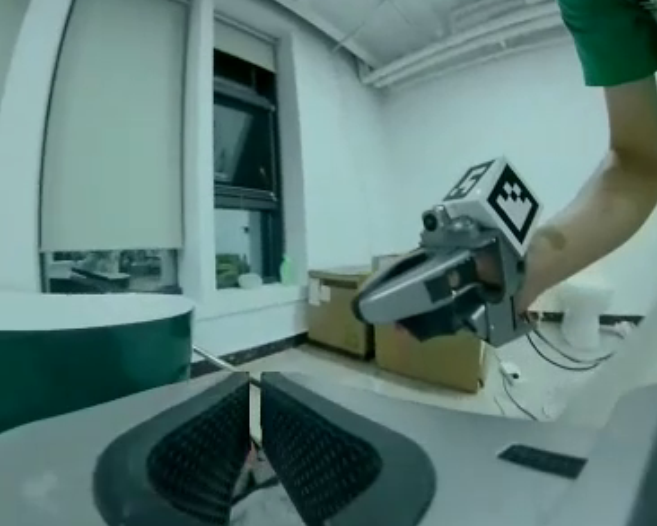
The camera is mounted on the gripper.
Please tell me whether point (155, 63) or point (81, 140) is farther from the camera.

Point (155, 63) lies farther out.

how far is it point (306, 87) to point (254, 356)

They're about 2.10 m apart.

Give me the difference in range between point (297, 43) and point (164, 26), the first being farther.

Depth difference is 0.74 m.

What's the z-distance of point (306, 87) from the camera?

Maybe 1.98 m.

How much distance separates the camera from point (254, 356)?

The depth is 1.64 m.

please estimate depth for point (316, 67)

Approximately 2.10 m.

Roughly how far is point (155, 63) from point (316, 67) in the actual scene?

I get 1.43 m.

